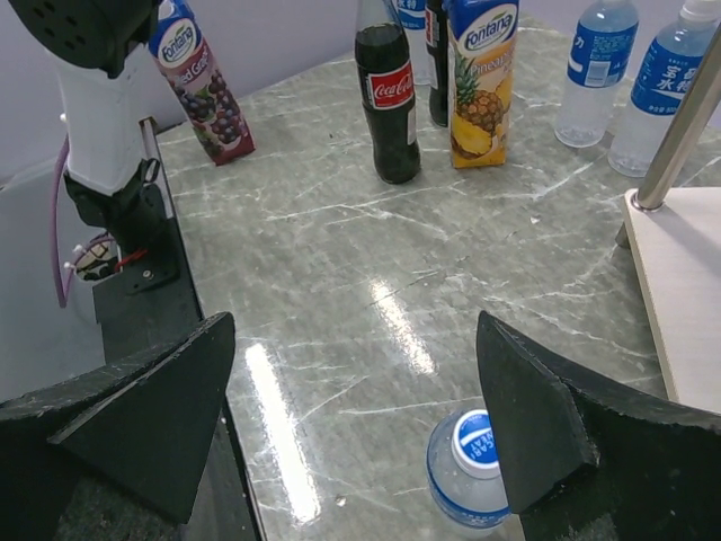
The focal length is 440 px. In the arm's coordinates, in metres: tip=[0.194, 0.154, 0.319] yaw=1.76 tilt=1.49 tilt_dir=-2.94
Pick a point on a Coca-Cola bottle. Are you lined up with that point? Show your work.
Coca-Cola bottle: at (381, 44)
Spot straight below the gripper: (419, 484)
Offset right in the picture ≈ -0.004 m
Offset up in the picture ≈ 0.385 m
Picture right, in the arm's axes = (cos(yaw), sin(yaw)) = (cos(1.76), sin(1.76)) = (-0.188, 0.982)
Picture up, in the arm's axes = (-sin(yaw), cos(yaw)) = (-0.982, -0.188)
Move = offset right · picture right + offset up · picture up = -0.004 · (-0.188, 0.982) + 0.385 · (-0.982, -0.188) = (-0.377, -0.076) m
Target = tip + move = (0.194, 0.154) + (-0.377, -0.076) = (-0.183, 0.078) m
Length of the move = √((-0.377)² + (-0.076)²) = 0.385 m
Lined up (within 0.02 m)? 0.385 ≥ 0.02, so no
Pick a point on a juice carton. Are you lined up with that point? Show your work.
Juice carton: at (481, 25)
Spot straight below the gripper: (419, 484)
Offset right in the picture ≈ 0.100 m
Offset up in the picture ≈ 0.391 m
Picture right, in the arm's axes = (cos(yaw), sin(yaw)) = (cos(1.76), sin(1.76)) = (-0.188, 0.982)
Picture up, in the arm's axes = (-sin(yaw), cos(yaw)) = (-0.982, -0.188)
Move = offset right · picture right + offset up · picture up = 0.100 · (-0.188, 0.982) + 0.391 · (-0.982, -0.188) = (-0.403, 0.025) m
Target = tip + move = (0.194, 0.154) + (-0.403, 0.025) = (-0.209, 0.179) m
Length of the move = √((-0.403)² + 0.025²) = 0.404 m
Lined up (within 0.02 m)? 0.404 ≥ 0.02, so no
